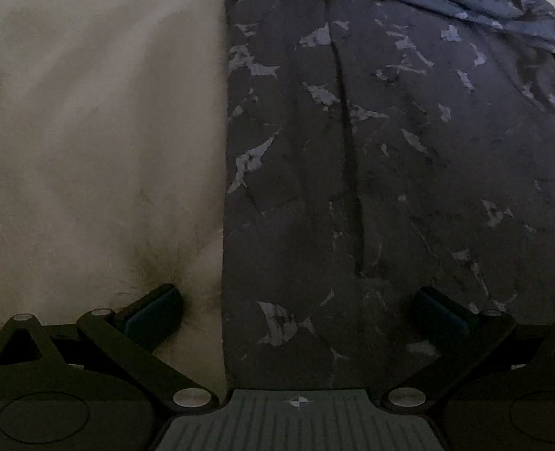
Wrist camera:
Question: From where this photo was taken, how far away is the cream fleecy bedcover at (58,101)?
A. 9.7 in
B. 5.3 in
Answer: B

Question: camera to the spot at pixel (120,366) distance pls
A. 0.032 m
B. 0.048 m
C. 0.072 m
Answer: C

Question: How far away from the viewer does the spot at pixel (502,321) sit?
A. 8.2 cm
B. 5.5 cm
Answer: A

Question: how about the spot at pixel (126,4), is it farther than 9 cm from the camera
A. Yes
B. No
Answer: A

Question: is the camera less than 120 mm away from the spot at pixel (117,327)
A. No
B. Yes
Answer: B

